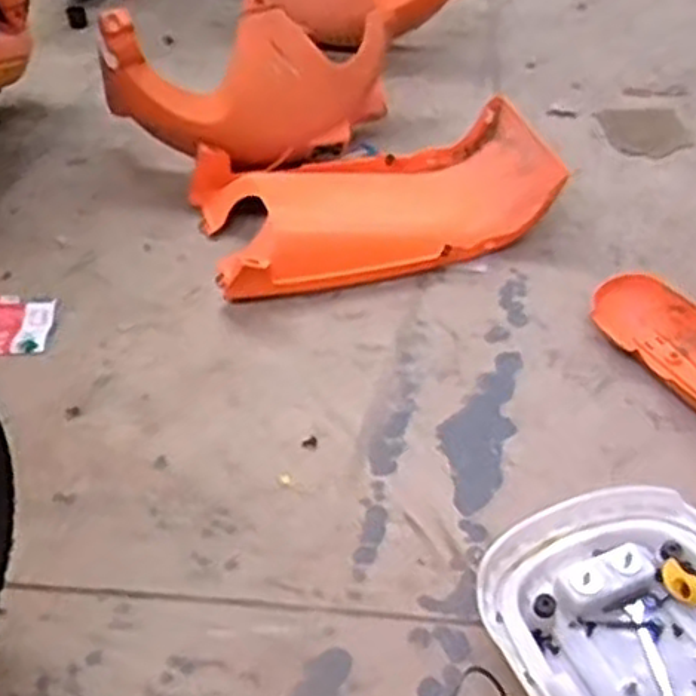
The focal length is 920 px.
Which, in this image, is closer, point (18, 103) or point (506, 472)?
point (506, 472)

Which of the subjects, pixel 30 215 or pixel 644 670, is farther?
pixel 30 215

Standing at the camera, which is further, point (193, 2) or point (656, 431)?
point (193, 2)

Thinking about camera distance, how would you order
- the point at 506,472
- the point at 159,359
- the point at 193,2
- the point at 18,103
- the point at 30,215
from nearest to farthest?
the point at 506,472, the point at 159,359, the point at 30,215, the point at 18,103, the point at 193,2

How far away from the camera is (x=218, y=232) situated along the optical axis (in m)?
1.289

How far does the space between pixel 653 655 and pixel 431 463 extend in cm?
30.0

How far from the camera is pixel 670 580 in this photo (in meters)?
0.832

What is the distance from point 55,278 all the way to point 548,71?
98.7 centimetres

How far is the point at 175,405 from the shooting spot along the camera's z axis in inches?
41.00

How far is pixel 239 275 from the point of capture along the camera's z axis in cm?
114.7

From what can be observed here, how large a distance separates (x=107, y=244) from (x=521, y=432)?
24.26 inches

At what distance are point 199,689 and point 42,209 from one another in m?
0.781

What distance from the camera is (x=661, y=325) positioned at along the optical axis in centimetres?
112.8

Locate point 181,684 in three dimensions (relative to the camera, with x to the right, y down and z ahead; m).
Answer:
(-0.143, 0.291, 0.792)

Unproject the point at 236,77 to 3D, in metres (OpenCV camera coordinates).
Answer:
(-0.153, -0.374, 1.304)

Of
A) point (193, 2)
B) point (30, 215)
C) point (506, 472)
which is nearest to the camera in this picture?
point (506, 472)

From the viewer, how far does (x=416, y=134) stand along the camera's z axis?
156.0cm

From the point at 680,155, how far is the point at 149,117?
0.864m

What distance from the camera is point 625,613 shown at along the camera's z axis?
0.828 m

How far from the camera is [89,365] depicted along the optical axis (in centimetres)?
109.2

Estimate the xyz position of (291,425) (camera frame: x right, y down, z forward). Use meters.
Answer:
(-0.062, 0.086, 1.022)

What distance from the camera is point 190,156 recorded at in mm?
1369

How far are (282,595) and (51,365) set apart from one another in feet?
1.386
